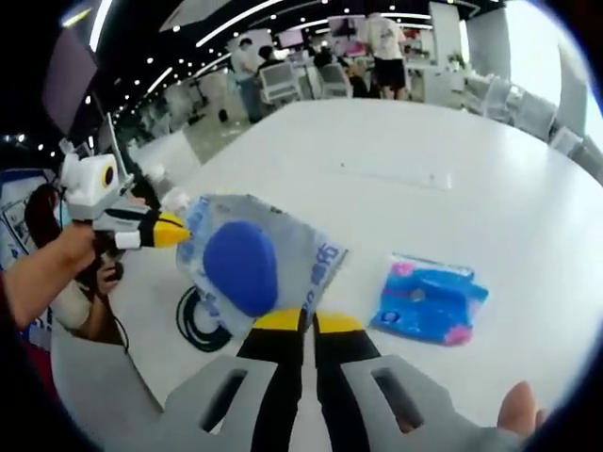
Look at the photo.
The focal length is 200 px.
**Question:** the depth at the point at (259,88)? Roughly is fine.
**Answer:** 105 inches

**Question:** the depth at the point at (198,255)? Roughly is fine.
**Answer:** 8 inches

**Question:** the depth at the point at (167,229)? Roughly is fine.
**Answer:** 7 inches

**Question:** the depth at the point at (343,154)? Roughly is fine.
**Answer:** 18 inches

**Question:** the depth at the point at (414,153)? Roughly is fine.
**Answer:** 16 inches

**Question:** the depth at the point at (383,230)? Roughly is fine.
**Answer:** 11 inches

